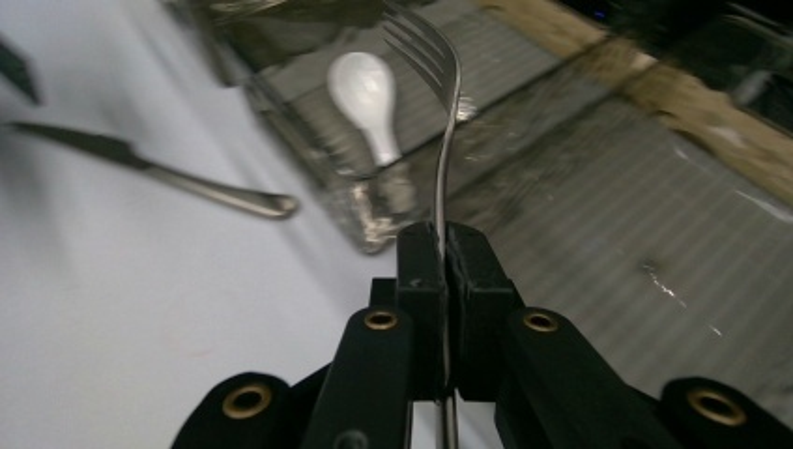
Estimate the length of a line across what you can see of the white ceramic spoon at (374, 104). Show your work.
Real size ≈ 3.9 cm
Edges: (348, 118), (395, 95)
Size in pixels = √((395 − 348)² + (118 − 95)²) = 52 px
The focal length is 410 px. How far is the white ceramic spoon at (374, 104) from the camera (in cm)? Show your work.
Distance from the camera = focal length × real size ÷ size in pixels = 410 × 3.9 ÷ 52 = 30.8 cm
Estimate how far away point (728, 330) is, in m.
0.218
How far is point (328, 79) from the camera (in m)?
0.323
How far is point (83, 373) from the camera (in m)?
0.208
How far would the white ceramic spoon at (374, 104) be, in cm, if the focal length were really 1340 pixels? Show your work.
Distance from the camera = focal length × real size ÷ size in pixels = 1340 × 3.9 ÷ 52 = 100.5 cm
